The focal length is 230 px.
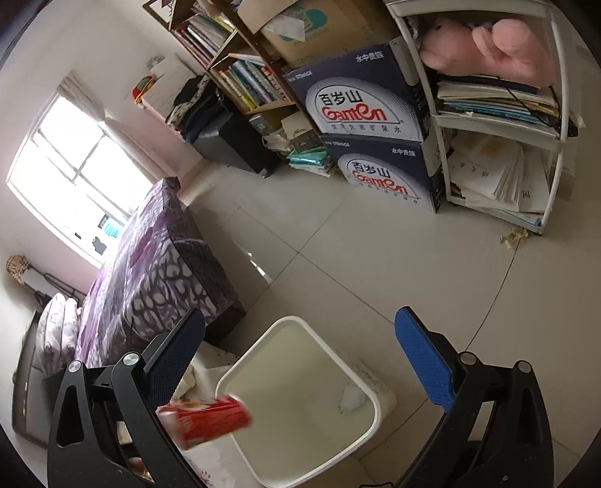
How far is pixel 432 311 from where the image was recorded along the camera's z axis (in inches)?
18.07

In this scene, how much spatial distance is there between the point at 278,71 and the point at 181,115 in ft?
3.929

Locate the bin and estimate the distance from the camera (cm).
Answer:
(286,381), 41.2 cm

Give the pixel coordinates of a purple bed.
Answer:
[157,271]

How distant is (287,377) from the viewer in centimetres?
40.5

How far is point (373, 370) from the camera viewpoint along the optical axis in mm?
458

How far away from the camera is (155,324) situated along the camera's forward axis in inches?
21.54

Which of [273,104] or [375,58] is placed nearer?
[375,58]

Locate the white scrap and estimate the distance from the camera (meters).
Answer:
(352,396), 0.408 meters

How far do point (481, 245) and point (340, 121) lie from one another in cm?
49.6

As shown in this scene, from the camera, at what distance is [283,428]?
351mm

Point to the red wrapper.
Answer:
[210,419]

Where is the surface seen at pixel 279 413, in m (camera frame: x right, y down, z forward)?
(-0.043, 0.350, 0.390)

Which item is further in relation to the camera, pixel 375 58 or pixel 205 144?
pixel 205 144

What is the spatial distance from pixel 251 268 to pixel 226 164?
4.015 ft

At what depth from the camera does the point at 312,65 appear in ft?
1.431

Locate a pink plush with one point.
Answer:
(491,47)

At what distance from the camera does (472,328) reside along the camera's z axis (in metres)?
0.382

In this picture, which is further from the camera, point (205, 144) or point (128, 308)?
point (205, 144)

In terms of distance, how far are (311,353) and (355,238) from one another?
15.77 inches

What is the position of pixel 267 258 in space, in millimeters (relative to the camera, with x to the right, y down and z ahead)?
(-125, 53, 873)

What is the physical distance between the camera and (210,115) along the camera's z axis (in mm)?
1400

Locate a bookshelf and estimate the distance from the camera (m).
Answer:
(240, 77), 0.769 m
